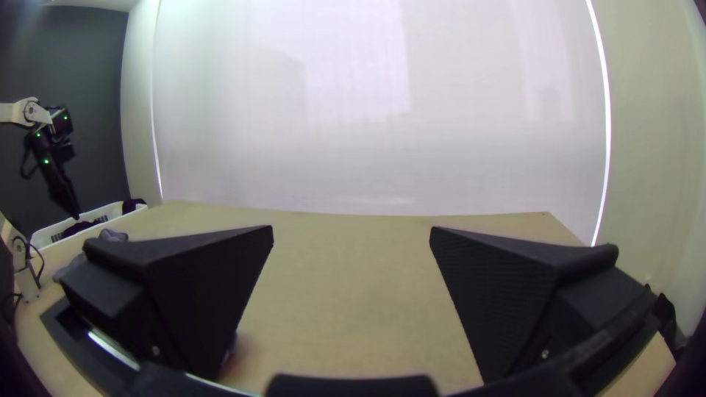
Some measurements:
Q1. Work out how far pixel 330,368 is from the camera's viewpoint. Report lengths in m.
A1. Approximately 0.181 metres.

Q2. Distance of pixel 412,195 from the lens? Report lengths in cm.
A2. 67.7 centimetres or so.

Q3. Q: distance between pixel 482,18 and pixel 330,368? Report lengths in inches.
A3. It's about 30.7 inches.

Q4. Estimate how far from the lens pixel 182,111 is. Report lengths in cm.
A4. Around 88.1 centimetres.

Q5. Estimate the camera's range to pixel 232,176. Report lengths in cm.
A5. I'd estimate 84.6 centimetres.

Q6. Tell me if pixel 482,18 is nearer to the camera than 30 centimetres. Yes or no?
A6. no

